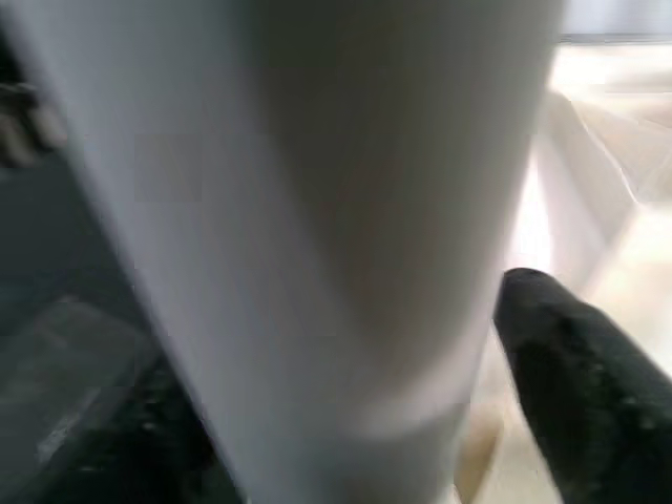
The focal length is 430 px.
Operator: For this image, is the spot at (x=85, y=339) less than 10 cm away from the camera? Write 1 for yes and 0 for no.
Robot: 0
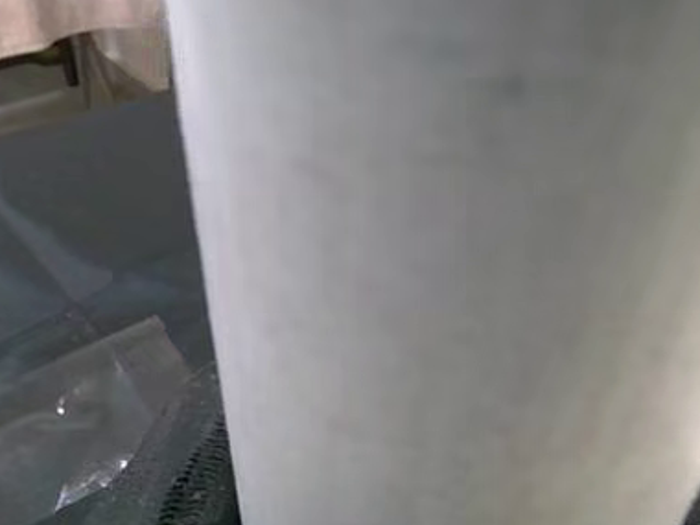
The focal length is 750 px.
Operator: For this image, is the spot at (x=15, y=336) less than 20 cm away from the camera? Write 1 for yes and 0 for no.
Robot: 0
